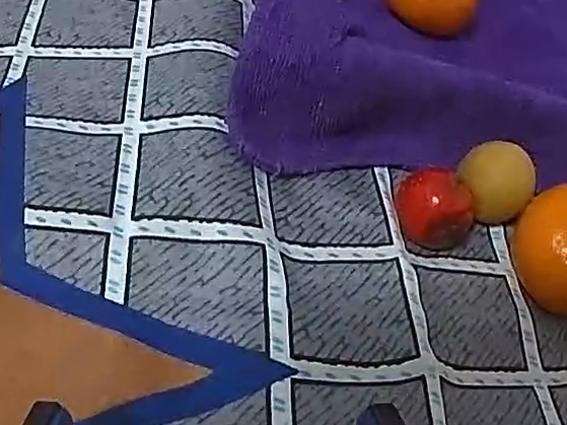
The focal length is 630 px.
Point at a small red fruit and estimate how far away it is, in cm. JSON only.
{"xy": [431, 200], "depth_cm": 17.5}
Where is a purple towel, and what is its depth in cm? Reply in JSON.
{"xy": [336, 85], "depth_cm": 17.5}
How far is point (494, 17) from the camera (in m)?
0.269
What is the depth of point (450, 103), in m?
0.182
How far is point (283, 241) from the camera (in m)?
0.174
